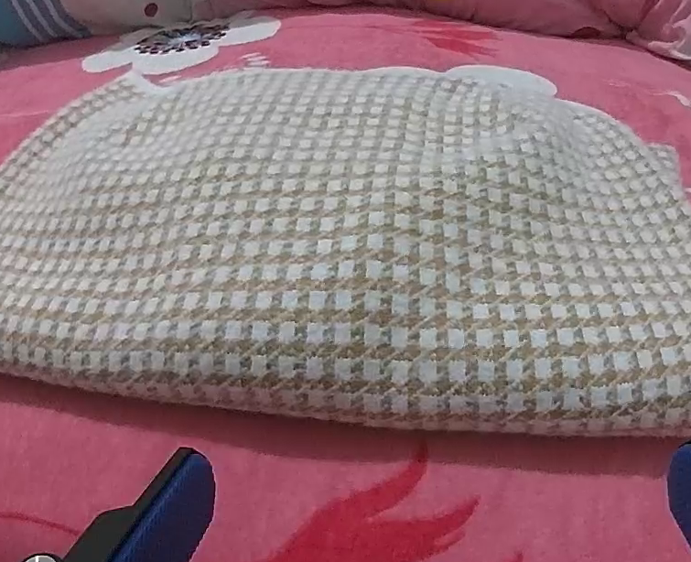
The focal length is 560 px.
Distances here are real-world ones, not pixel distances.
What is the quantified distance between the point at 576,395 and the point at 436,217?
0.114m

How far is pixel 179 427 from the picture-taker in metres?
0.265

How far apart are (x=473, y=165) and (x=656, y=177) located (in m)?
0.128

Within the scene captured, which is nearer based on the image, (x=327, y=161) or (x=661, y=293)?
(x=661, y=293)

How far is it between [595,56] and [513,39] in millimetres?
97

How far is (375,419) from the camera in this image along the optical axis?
0.820 feet

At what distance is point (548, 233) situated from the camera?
0.918ft

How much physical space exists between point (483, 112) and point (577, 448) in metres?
0.228

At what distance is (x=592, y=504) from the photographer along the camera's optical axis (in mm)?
222

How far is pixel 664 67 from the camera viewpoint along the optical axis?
1.818 feet

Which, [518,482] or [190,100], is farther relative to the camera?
[190,100]

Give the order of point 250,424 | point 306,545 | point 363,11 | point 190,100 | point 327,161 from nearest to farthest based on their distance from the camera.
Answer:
point 306,545, point 250,424, point 327,161, point 190,100, point 363,11

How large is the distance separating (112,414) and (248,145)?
0.565 feet

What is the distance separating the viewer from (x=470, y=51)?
1.842 feet

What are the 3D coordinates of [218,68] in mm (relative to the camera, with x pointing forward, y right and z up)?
(553, -139, 220)

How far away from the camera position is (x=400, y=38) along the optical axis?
0.586m

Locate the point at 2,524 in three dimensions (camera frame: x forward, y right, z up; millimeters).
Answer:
(222, -175, -115)

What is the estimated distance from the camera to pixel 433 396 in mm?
240

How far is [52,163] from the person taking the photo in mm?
368

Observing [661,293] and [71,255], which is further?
[71,255]

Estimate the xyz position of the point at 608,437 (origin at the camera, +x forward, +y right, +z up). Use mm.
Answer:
(245, 125, -76)

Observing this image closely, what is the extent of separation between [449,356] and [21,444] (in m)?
0.221

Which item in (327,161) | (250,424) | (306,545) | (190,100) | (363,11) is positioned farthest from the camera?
(363,11)
